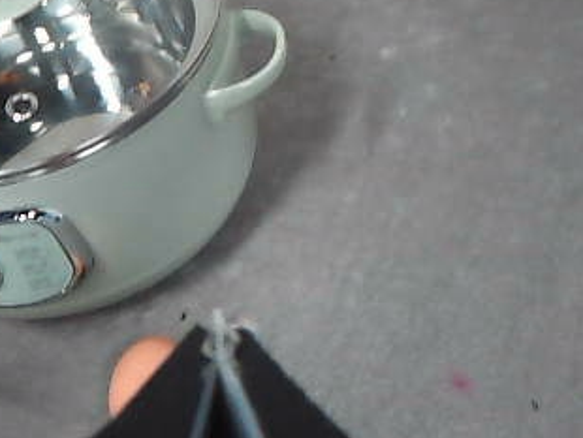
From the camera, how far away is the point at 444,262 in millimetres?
498

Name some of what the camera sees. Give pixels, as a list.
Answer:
- egg (141, 376)

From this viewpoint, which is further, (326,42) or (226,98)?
(326,42)

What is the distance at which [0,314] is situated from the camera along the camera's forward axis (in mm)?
475

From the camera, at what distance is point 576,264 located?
1.597 ft

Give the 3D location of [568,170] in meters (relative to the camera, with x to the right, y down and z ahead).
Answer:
(0.167, -0.030, 0.528)

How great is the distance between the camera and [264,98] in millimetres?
600

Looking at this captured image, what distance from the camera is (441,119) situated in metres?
0.57

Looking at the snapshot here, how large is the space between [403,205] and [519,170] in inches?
2.95

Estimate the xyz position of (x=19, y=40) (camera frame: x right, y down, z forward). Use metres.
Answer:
(-0.172, -0.113, 0.523)

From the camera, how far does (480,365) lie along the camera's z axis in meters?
0.46

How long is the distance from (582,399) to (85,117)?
34.6 centimetres

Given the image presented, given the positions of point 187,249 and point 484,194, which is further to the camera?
point 484,194

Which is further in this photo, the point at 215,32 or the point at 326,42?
the point at 326,42

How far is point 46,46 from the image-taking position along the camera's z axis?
1.742 ft

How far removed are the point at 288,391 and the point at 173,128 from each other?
1.083 feet

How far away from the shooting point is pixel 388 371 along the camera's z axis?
0.46 metres

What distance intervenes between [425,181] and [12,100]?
27.1 centimetres
